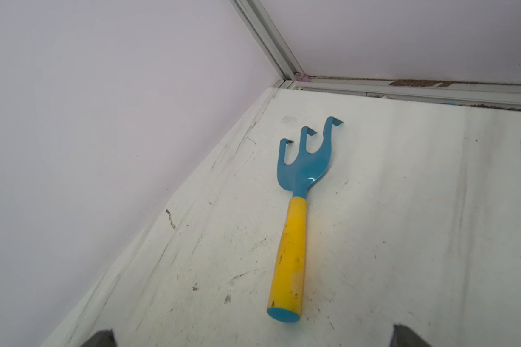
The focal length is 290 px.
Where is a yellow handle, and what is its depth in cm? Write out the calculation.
Pixel: (288, 274)
Edge pixels: (282, 321), (297, 197)
Span in the image = √((297 - 282)² + (321 - 197)²) = 125 px
Physical span ≈ 10.1 cm
Depth = focal length · physical span / span in the image = 290 · 10.1 / 125 = 23.4 cm
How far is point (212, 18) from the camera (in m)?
0.490
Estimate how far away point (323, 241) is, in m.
0.248
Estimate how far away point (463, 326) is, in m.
0.157
